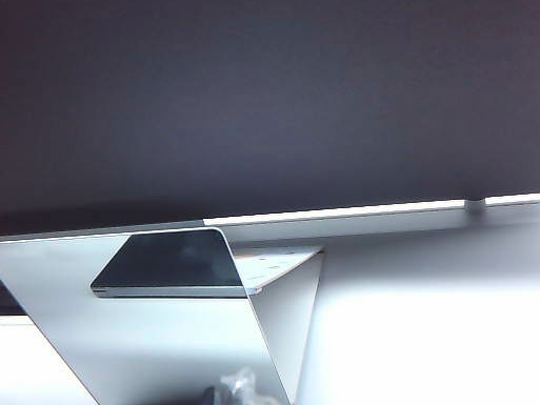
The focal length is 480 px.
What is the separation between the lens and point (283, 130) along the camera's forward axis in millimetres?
519

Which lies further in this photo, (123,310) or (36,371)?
(36,371)

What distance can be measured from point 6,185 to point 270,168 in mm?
359

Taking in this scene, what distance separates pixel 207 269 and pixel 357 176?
284 mm

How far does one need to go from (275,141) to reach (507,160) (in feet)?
0.811

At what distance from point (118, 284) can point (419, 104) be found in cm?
32.9

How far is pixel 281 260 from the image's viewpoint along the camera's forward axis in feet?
1.678

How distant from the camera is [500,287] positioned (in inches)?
19.12

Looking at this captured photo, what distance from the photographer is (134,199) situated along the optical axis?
2.044ft

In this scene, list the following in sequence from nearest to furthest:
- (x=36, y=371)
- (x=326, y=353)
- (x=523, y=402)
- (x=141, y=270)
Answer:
(x=141, y=270), (x=523, y=402), (x=326, y=353), (x=36, y=371)

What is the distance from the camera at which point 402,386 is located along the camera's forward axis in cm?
43.2

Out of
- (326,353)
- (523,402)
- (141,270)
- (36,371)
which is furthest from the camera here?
(36,371)

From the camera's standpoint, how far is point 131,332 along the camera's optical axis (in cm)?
37.3

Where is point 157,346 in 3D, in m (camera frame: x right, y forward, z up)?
(-0.089, 0.377, -0.113)

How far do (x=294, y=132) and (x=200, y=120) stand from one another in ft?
0.339

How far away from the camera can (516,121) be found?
477mm

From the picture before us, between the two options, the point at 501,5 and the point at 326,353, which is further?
the point at 326,353

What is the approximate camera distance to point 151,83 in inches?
19.67

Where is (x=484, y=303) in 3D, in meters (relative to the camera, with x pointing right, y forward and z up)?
(0.212, 0.476, -0.100)

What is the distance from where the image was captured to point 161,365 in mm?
394

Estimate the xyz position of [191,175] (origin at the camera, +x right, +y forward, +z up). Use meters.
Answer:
(-0.096, 0.580, 0.033)

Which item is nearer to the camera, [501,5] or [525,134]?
[501,5]

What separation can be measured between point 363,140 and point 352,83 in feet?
0.228
